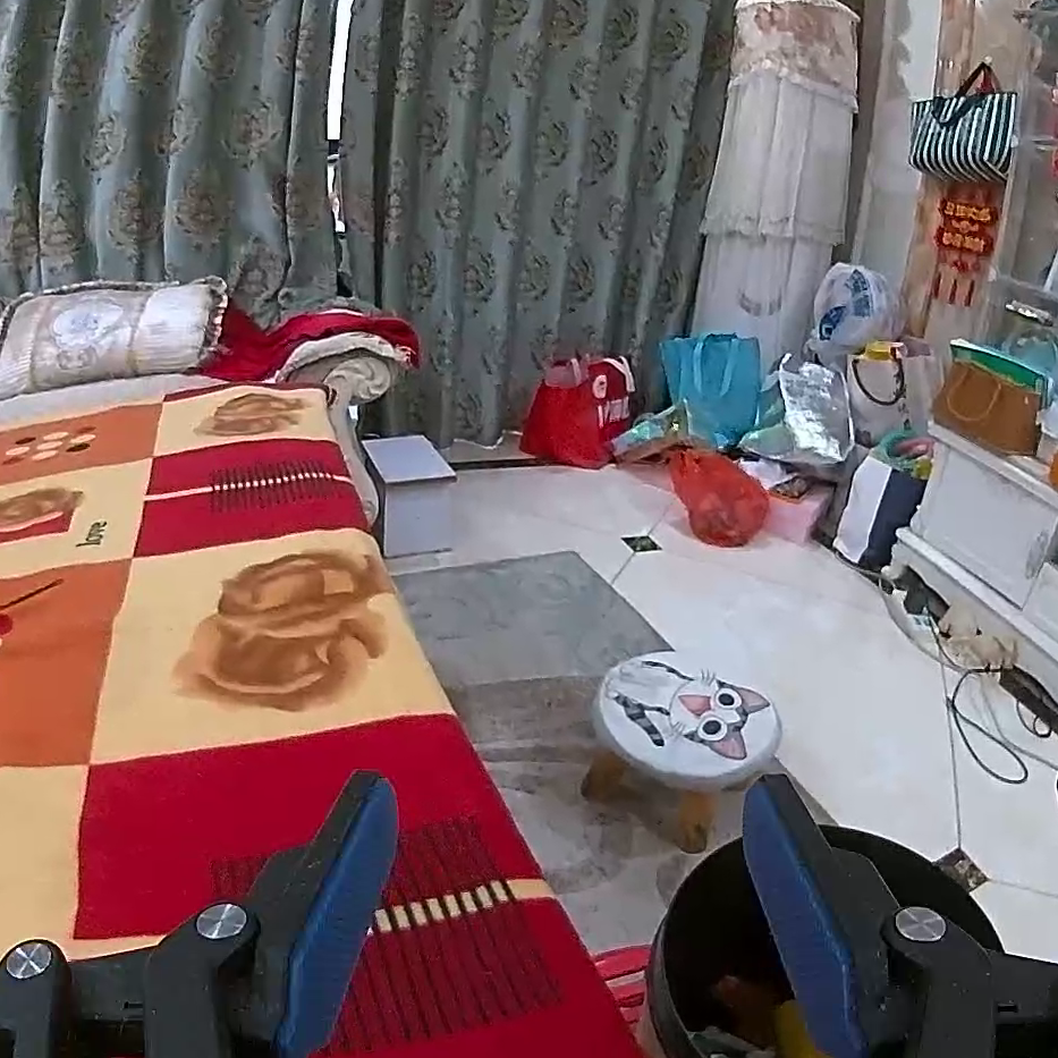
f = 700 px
Input: Viewed in portrait after a clockwise quarter-turn, does the black round trash bin @ (713, 930) lie toward the bottom or top?
1: bottom 2: top
Output: 1
Input: Would a gripper entering from the left border of the photo reach the black round trash bin @ (713, 930) sooner than one entering from the right border?
1: no 2: yes
Output: 1
Input: Placing a thin print of this photo face up on a lightbox and looking down, which side would the red bag @ (726, 505) appear on: left or right?
1: right 2: left
Output: 1
